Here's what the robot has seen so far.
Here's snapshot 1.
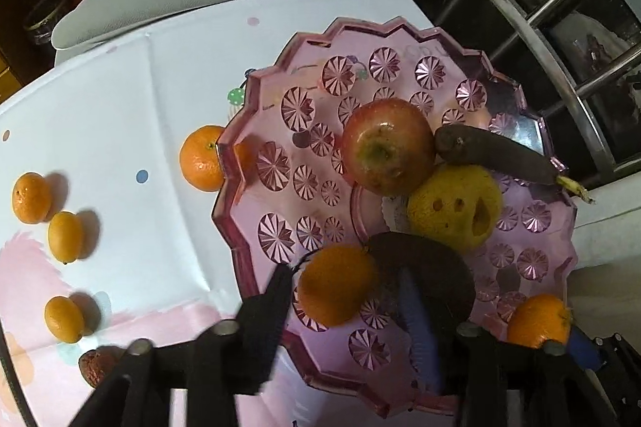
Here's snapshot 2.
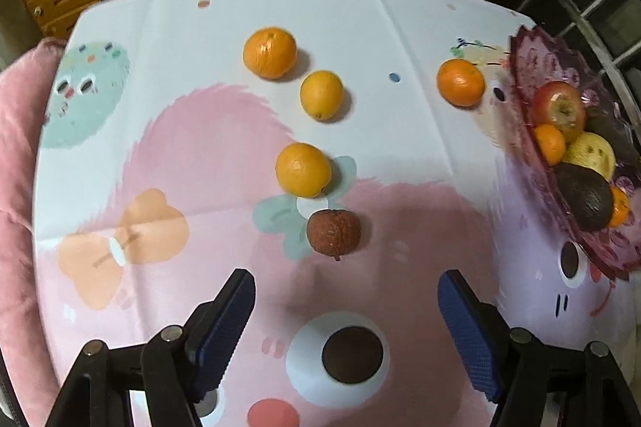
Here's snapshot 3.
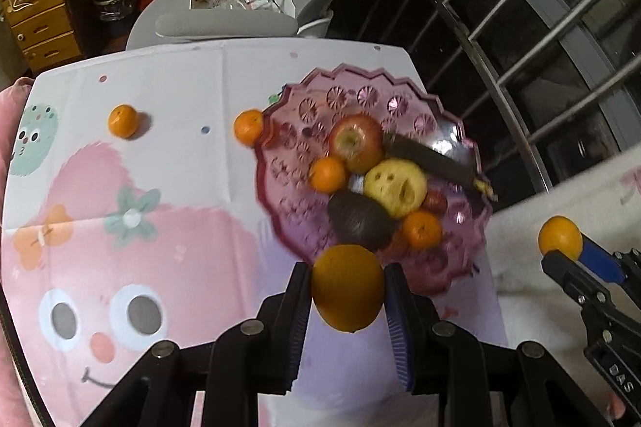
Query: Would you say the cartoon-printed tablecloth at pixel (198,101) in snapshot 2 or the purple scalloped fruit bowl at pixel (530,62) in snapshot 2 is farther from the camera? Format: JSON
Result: {"result": "purple scalloped fruit bowl"}
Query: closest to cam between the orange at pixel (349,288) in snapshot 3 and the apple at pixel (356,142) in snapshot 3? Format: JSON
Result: {"result": "orange"}
